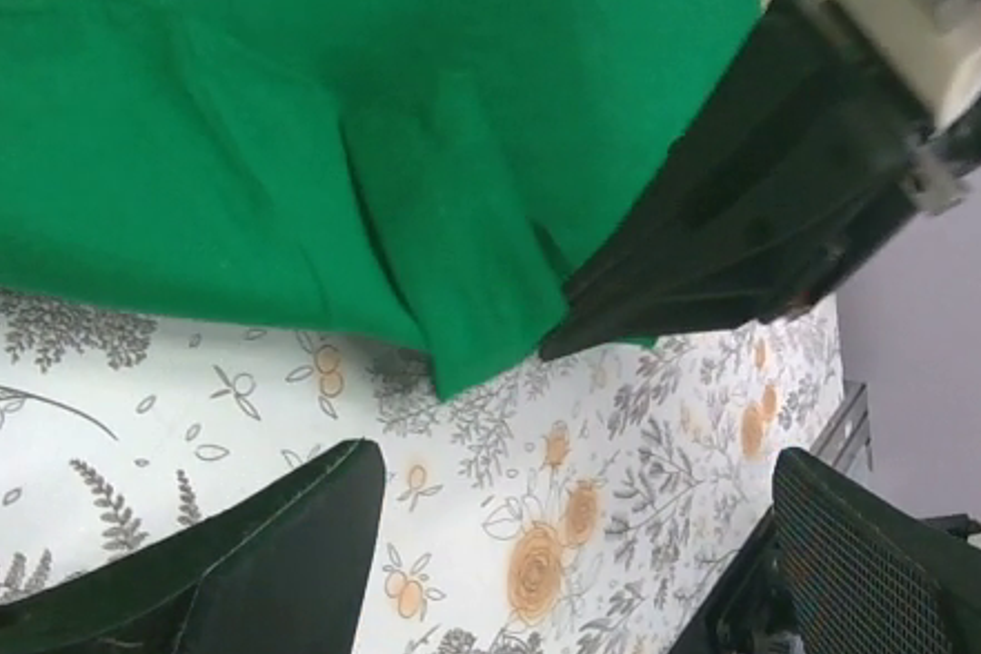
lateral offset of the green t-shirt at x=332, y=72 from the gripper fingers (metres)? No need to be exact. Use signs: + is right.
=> -0.08
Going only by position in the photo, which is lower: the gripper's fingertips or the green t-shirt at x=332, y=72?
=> the gripper's fingertips
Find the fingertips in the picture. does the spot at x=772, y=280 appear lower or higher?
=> higher
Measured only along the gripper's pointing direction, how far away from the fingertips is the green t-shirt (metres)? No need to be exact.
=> 0.16
